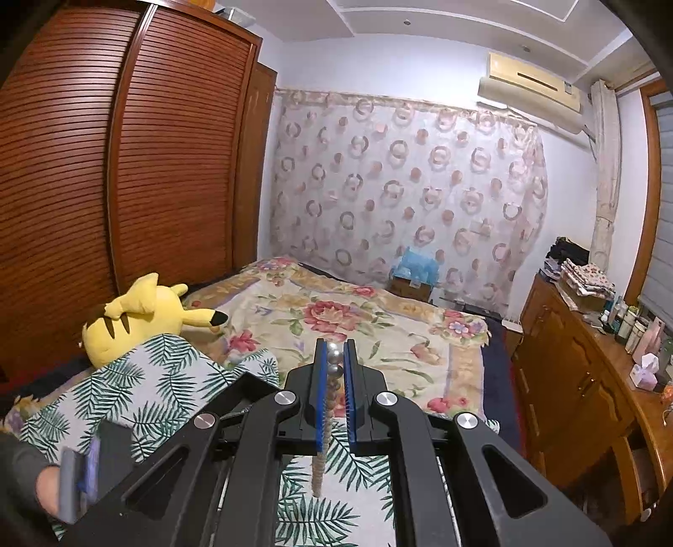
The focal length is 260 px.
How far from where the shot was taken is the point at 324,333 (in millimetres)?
1061

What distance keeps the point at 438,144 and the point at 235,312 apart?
69.28 inches

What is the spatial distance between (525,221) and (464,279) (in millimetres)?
685

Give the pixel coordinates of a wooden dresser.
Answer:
(589, 379)

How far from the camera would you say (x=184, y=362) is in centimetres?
42.2

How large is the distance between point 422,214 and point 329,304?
1.103 m

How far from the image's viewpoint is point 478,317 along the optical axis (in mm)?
1268

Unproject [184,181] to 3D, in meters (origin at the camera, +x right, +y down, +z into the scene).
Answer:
(-0.683, -0.462, 0.967)

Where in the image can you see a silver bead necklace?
(335, 358)

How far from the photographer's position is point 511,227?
1.573 metres

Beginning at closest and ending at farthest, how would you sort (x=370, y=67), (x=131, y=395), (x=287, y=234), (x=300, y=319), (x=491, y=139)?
(x=131, y=395)
(x=300, y=319)
(x=491, y=139)
(x=370, y=67)
(x=287, y=234)

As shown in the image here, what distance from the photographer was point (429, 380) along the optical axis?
851 mm

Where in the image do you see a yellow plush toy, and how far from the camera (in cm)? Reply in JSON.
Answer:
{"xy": [143, 316], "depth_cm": 64.8}

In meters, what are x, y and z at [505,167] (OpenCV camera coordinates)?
(1.251, -0.857, 1.464)

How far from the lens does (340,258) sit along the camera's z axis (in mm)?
2231

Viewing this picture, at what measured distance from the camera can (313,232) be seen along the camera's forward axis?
2.238 meters

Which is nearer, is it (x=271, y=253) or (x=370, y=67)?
(x=370, y=67)

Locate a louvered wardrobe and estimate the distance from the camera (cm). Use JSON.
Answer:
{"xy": [126, 168], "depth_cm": 66.5}

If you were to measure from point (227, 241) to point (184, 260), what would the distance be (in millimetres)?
316

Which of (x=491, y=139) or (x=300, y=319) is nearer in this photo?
(x=300, y=319)

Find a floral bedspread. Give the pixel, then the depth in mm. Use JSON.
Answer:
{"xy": [358, 316], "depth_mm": 1220}

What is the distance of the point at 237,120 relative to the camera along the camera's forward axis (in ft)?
3.615
